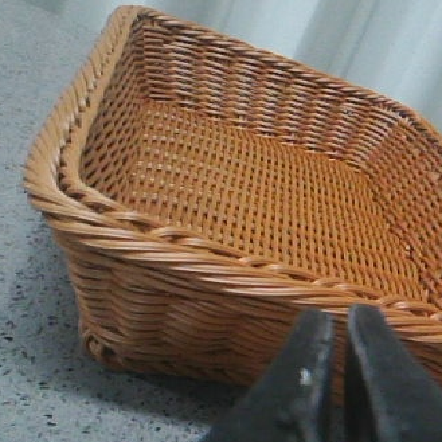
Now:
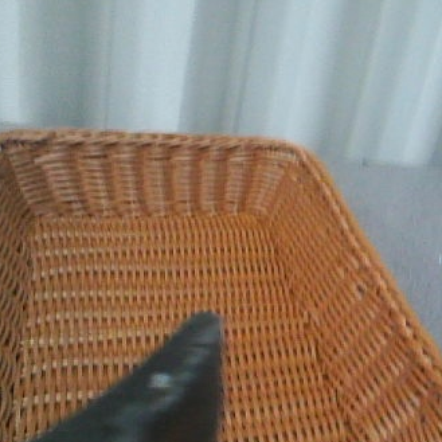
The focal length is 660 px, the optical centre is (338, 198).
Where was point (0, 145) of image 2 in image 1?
[138, 17]
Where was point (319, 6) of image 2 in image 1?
[440, 13]
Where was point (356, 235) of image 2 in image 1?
out of view
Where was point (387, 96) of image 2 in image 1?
out of view
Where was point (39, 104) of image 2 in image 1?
hidden
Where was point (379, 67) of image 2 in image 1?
out of view
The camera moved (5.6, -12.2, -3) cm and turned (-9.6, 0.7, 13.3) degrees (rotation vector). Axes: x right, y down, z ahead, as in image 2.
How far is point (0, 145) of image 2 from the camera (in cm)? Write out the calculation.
In image 1: (138, 17)
Lens distortion: small
Corrected for the turn = (138, 17) rotated by (9.6, -0.7, -13.3) degrees = (66, -52)
Disparity in y = -52 - 145 = -197 px
Pixels from centre = -52 - 198 = -250 px
Depth = (focal length × move down - pixels from centre × move ahead) / disparity = (660 × (-12.2) - (-250) × (-3)) / (-197) = (-8052 - 750) / (-197) = -8802 / (-197) = 44.7 cm
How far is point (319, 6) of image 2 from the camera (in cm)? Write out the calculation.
In image 1: (440, 13)
Lens distortion: small
Corrected for the turn = (440, 13) rotated by (9.6, -0.7, -13.3) degrees = (377, -131)
Disparity in y = -131 - 6 = -137 px
Pixels from centre = -131 - 198 = -329 px
Depth = (focal length × move down - pixels from centre × move ahead) / disparity = (660 × (-12.2) - (-329) × (-3)) / (-137) = (-8052 - 987) / (-137) = -9039 / (-137) = 66.0 cm
